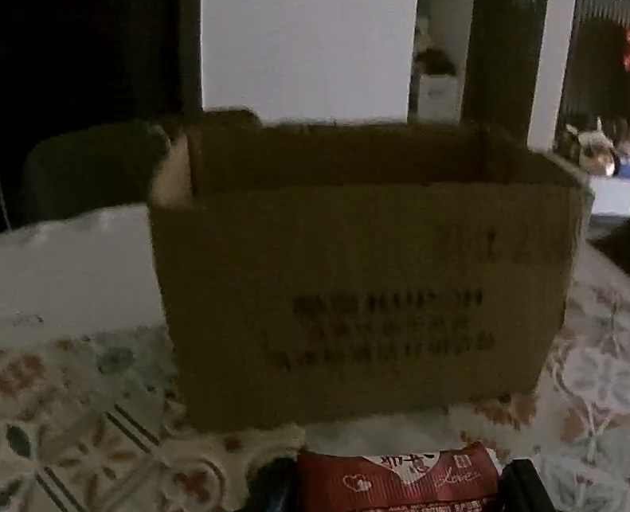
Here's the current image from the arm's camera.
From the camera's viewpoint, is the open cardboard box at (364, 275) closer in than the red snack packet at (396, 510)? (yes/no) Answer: no
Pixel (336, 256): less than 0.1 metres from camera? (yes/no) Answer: no
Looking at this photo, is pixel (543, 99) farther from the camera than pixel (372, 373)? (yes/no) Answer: yes
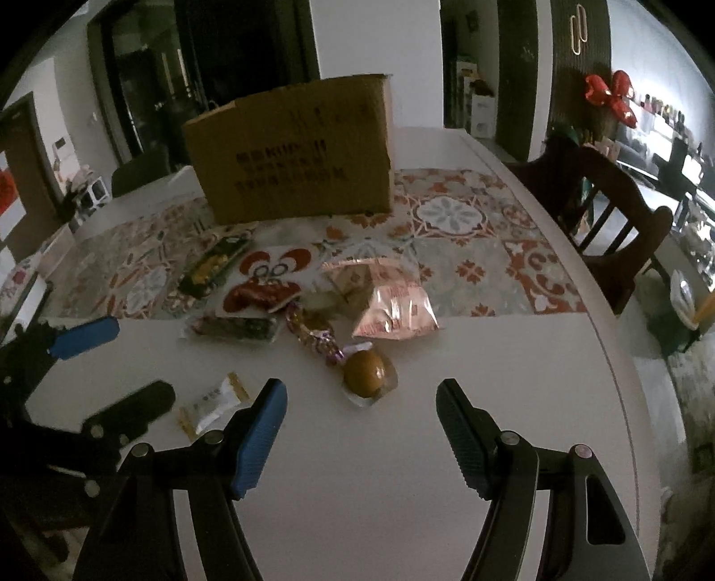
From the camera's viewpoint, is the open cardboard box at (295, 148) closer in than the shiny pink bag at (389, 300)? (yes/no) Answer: no
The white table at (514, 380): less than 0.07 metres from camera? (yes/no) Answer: no
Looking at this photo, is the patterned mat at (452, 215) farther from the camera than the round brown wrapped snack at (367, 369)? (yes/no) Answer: yes
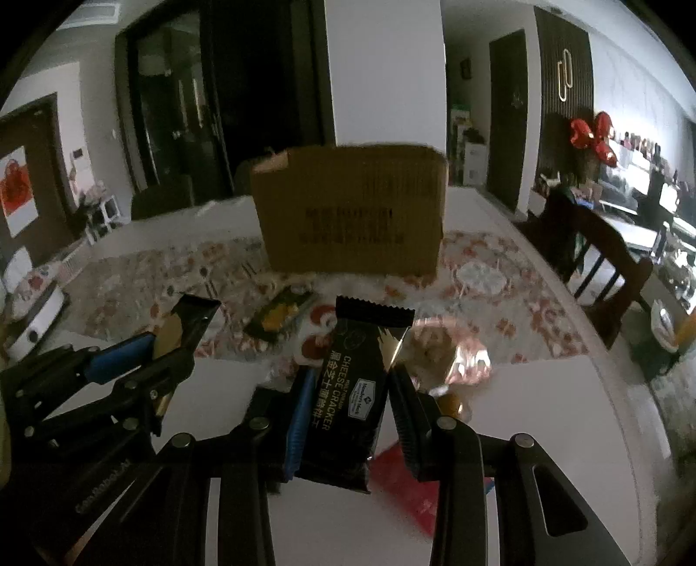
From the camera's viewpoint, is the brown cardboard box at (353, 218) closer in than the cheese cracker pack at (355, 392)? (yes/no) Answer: no
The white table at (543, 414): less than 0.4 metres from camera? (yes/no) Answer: yes
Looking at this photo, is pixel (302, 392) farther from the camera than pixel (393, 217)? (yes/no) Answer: no
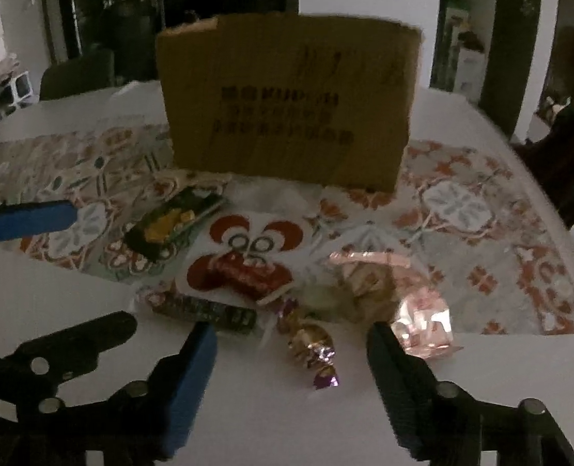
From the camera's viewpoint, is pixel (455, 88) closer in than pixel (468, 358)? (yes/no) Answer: no
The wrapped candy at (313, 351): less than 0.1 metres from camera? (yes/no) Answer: no
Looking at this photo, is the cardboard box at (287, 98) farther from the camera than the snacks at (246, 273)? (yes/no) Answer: yes
